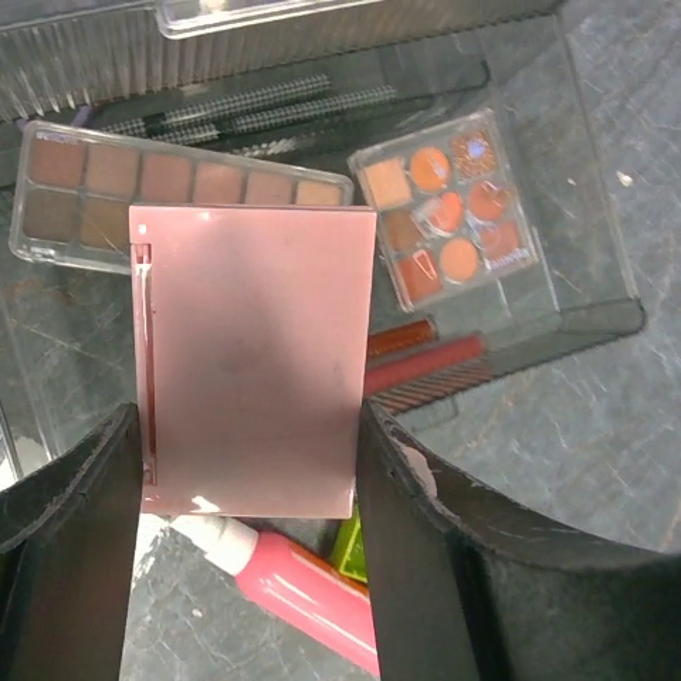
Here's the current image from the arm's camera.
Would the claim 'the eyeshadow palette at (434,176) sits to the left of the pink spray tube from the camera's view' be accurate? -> no
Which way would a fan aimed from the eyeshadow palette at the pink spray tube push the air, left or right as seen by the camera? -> left
